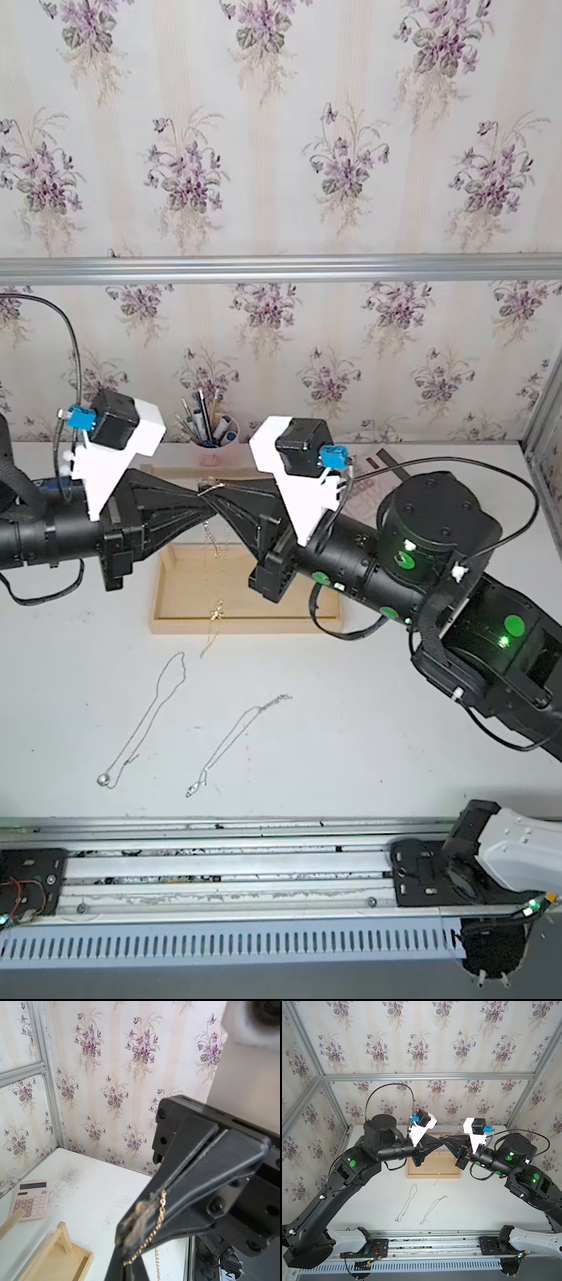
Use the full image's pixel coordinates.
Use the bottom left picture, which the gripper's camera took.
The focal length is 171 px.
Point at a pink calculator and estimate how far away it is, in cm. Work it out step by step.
Pixel: (31, 1200)
Opposite edges: (27, 1220), (32, 1180)
Apparent size = sqrt((32 - 27)^2 + (1220 - 1180)^2) = 40 px
Real size ≈ 14.7 cm
Depth = focal length * real size / apparent size = 171 * 14.7 / 40 = 62.8 cm
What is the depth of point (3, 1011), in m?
0.555
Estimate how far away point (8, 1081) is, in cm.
61.0
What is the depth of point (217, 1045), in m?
0.531
